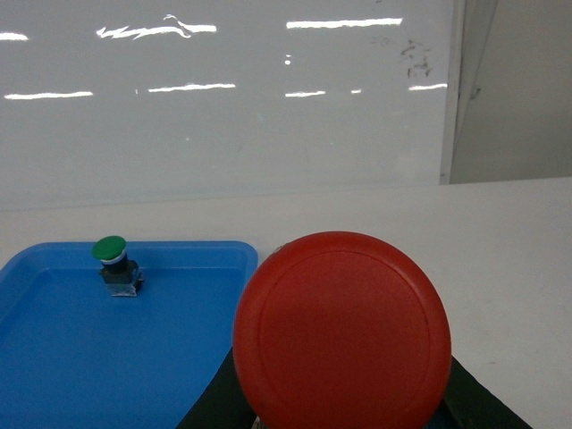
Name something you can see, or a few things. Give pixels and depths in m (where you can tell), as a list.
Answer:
- whiteboard (224,99)
- blue tray (54,358): 0.385 m

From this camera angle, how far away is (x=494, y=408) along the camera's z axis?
62mm

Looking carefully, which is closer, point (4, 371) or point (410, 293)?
point (410, 293)

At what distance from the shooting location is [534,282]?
1.519 feet

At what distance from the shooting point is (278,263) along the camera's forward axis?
6.7 centimetres

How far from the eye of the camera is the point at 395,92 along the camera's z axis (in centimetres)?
59.6

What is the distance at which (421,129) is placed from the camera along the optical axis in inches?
24.45

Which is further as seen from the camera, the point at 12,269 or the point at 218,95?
the point at 218,95

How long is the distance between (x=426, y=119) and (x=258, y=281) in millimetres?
625

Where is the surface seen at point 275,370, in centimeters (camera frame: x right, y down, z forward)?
(-0.3, 2.5, 6.1)

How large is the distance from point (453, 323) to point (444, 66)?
0.41 metres

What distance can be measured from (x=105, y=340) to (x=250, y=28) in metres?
0.47

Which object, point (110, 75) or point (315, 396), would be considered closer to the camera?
point (315, 396)

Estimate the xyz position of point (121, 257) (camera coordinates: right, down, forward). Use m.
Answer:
(-0.198, 0.038, 0.411)

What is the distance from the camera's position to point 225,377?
6.8cm

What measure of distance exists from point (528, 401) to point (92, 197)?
0.68m

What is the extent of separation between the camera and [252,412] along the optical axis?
0.199 ft

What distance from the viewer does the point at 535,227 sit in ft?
1.80
